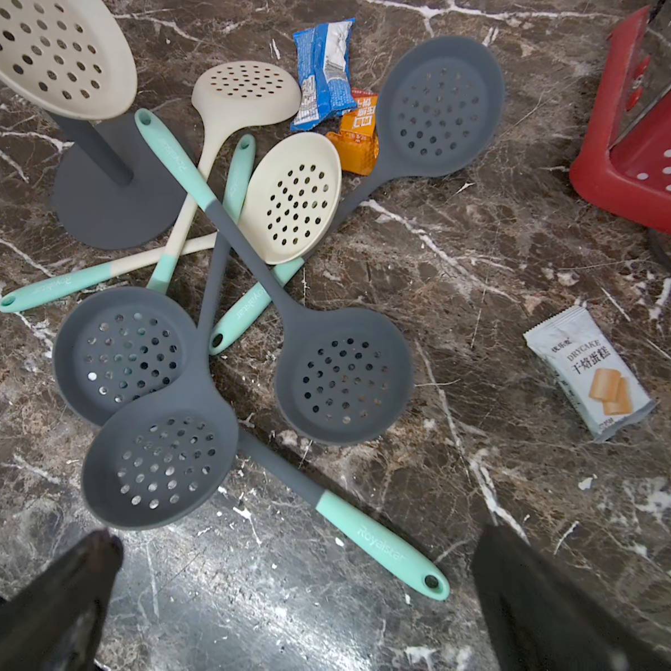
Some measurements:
* **width of the white packet:** 1.8 inches.
* **the teal handle z-depth:** 10.1 inches.
